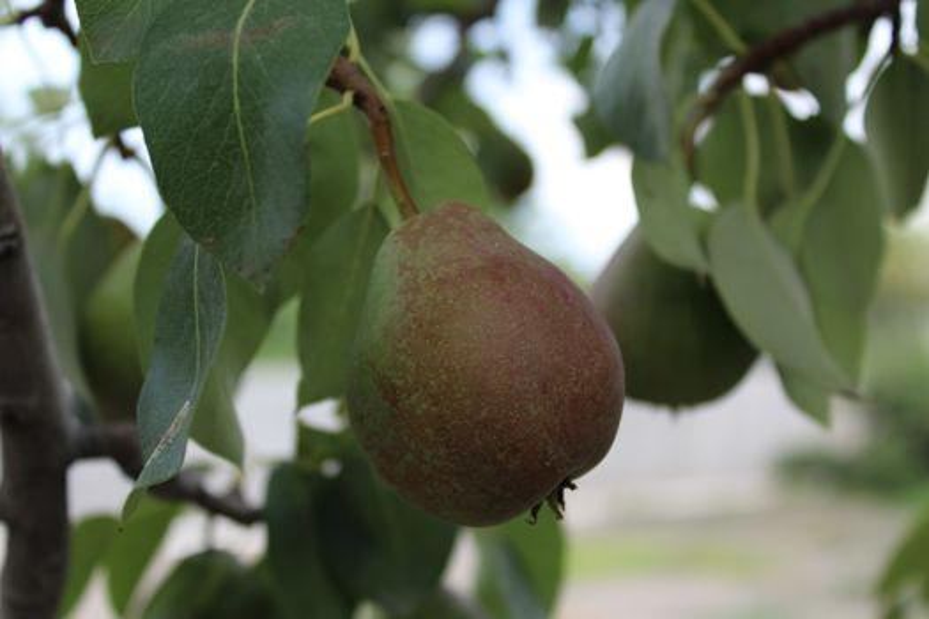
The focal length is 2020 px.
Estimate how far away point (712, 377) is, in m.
0.65
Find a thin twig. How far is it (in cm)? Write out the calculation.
Location: (168, 490)
Endpoints: (75, 430), (259, 520)
Apparent size = sqrt((259 - 75)^2 + (520 - 430)^2) = 205 px
Physical size ≈ 6.4 cm
Distance from the camera = focal length * physical size / apparent size = 2020 * 6.4 / 205 = 63.1 cm
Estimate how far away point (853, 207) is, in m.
0.68
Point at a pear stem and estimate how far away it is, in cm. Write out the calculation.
Location: (379, 128)
Endpoints: (344, 57), (414, 216)
Apparent size = sqrt((414 - 344)^2 + (216 - 57)^2) = 174 px
Physical size ≈ 4.5 cm
Distance from the camera = focal length * physical size / apparent size = 2020 * 4.5 / 174 = 52.2 cm
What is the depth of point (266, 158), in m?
0.46
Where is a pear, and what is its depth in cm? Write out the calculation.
Location: (478, 372)
Endpoints: (425, 213), (524, 510)
Apparent size = sqrt((524 - 425)^2 + (510 - 213)^2) = 313 px
Physical size ≈ 7.4 cm
Distance from the camera = focal length * physical size / apparent size = 2020 * 7.4 / 313 = 47.8 cm
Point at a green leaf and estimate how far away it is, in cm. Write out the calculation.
Location: (230, 351)
Endpoints: (165, 216), (241, 462)
Apparent size = sqrt((241 - 165)^2 + (462 - 216)^2) = 257 px
Physical size ≈ 6.9 cm
Distance from the camera = focal length * physical size / apparent size = 2020 * 6.9 / 257 = 54.2 cm
